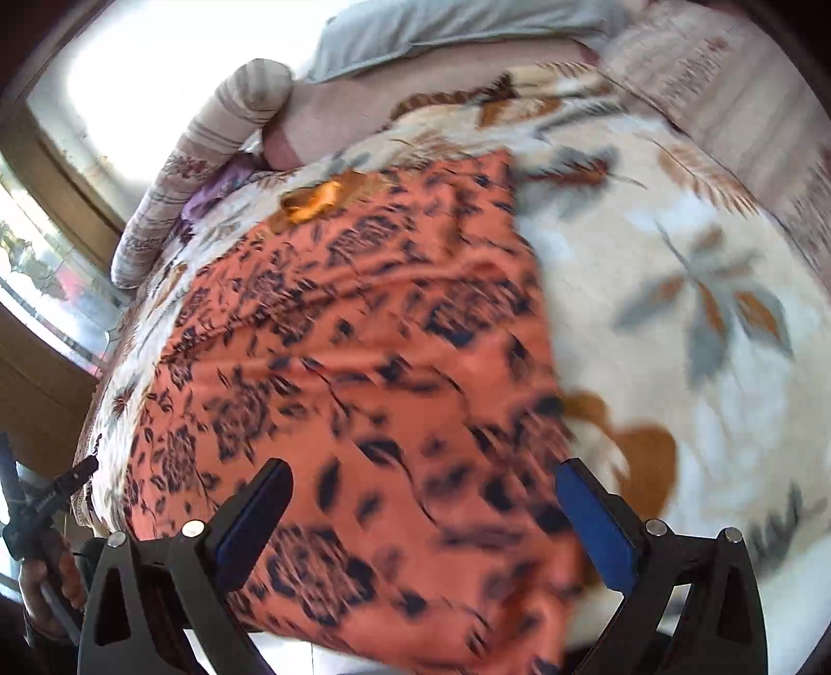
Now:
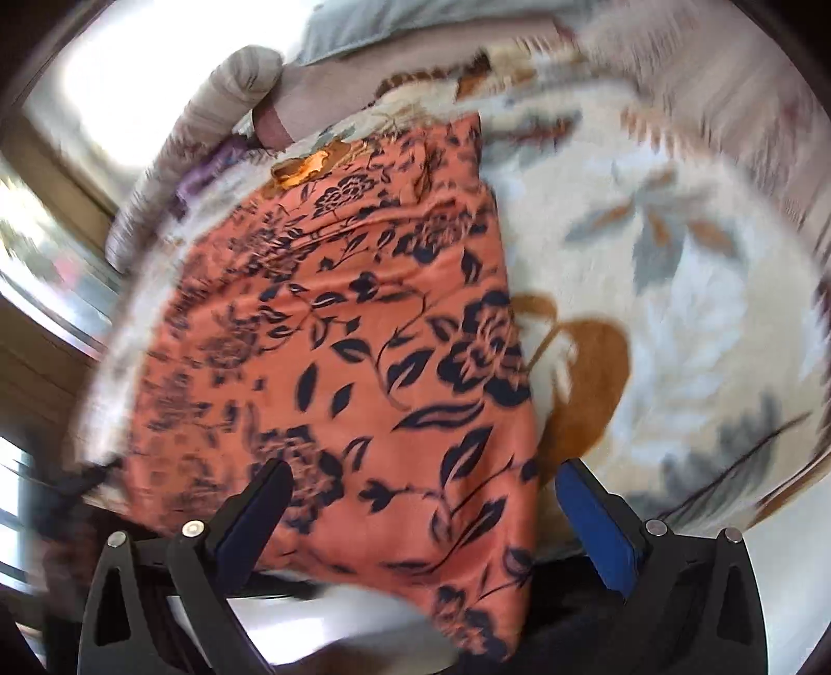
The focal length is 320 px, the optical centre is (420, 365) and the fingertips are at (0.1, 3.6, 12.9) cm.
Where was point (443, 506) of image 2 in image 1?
[480, 622]
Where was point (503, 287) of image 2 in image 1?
[555, 392]
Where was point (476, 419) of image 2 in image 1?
[520, 544]
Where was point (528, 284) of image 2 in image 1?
[578, 380]
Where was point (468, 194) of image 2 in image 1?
[506, 257]
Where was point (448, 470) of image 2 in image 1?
[488, 593]
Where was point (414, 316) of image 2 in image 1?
[451, 417]
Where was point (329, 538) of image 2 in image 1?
[357, 635]
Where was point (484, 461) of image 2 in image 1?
[525, 586]
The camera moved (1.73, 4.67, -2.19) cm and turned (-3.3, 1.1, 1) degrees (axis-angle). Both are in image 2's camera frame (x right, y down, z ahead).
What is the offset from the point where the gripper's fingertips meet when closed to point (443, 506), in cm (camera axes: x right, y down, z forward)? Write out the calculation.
Match in image 1: (480, 622)
Lens distortion: too large to triangulate
Depth ≈ 14.2 cm
Right of the camera ≈ 1.1 cm
Down from the camera ≈ 6.7 cm
Offset = (right, down, depth) - fingertips = (1.1, 6.7, 14.2) - (0.1, 3.6, 12.9) = (1.0, 3.1, 1.3) cm
Between the fingers? no
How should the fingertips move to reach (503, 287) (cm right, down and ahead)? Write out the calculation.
Match in image 1: (555, 392)
Lens distortion: small
Corrected for the turn = (555, 392) rotated by (3.3, -1.1, -1) degrees = (548, 371)
Disparity in y = 371 - 287 = 84 px
Pixels from centre = 371 - 365 = 6 px
Depth = (focal length · move down - pixels from centre · move ahead) / disparity = (320 · 4.67 - 6 · (-2.19)) / 84 = (1494.4 - (-13.14)) / 84 = 1507.54 / 84 = 17.9 cm
Right of the camera ≈ 4.8 cm
Down from the camera ≈ -4.5 cm
Offset = (right, down, depth) - fingertips = (4.8, -4.5, 17.9) - (0.1, 3.6, 12.9) = (4.7, -8.1, 5.0) cm
Between the fingers? no
